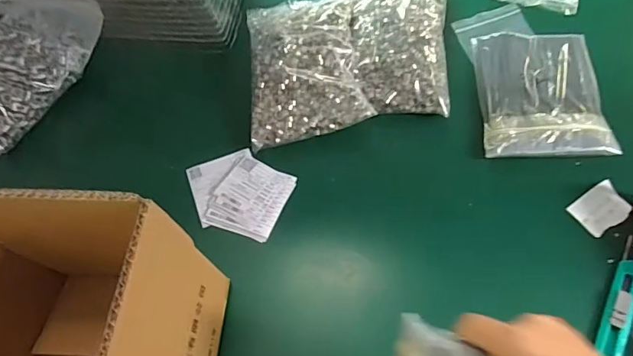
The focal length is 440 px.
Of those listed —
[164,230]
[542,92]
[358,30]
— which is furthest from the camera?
[358,30]

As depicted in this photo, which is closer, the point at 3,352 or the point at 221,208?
the point at 3,352

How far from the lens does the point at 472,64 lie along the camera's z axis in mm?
568

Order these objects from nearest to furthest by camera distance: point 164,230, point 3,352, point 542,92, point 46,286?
point 164,230, point 3,352, point 46,286, point 542,92

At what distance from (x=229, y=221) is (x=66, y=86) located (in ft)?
0.944

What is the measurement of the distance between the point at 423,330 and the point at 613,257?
0.284m

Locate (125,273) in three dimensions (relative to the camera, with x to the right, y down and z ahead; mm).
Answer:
(-115, 59, 277)

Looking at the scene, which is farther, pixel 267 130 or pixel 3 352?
pixel 267 130

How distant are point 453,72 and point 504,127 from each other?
11.0 cm

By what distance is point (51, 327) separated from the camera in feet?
1.468

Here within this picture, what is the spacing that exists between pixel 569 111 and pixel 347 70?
0.877 ft

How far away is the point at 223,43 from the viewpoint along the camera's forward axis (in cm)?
62.5

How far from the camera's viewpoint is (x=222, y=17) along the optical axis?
0.610 metres

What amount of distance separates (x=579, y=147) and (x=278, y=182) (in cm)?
34.9

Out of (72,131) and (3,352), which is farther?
(72,131)

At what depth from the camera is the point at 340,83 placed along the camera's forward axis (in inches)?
20.71

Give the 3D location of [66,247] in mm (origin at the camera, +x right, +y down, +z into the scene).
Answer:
(-221, 64, 416)

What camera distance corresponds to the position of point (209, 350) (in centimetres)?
40.2

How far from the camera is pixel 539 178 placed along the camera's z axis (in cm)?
48.2

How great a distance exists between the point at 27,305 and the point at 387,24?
0.491 meters

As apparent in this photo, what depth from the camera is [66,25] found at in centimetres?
60.7

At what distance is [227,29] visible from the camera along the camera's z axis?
24.53 inches

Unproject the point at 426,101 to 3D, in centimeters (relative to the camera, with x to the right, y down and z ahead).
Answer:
(13.4, -9.2, 52.5)
